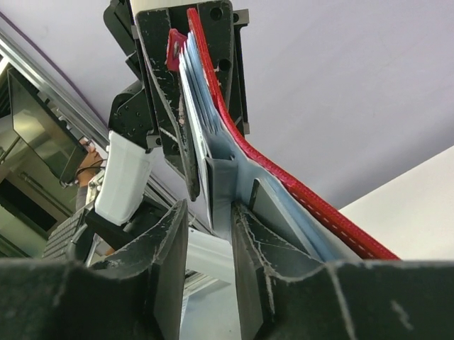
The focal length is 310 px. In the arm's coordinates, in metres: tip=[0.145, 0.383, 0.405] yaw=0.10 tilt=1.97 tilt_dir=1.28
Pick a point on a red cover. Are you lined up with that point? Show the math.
Red cover: pixel (361, 241)
Where the gripper would land if lowered straight down: (214, 210)
Error right in the picture ≈ 0.044 m
Error up in the picture ≈ -0.051 m
Picture right, in the arm's axes = (cos(yaw), sin(yaw)) = (cos(0.10), sin(0.10)) = (0.995, 0.100)
Picture up, in the arm's axes = (-sin(yaw), cos(yaw)) = (-0.100, 0.995)
Move = error right × picture right + error up × picture up = 0.044 × (0.995, 0.100) + (-0.051) × (-0.100, 0.995) = (0.049, -0.046) m
Goal = tip + move = (0.145, 0.383) + (0.049, -0.046) = (0.194, 0.337) m
Distance to move = √(0.049² + (-0.046)²) = 0.067 m
Lined up (within 0.02 m)? 0.067 ≥ 0.02, so no
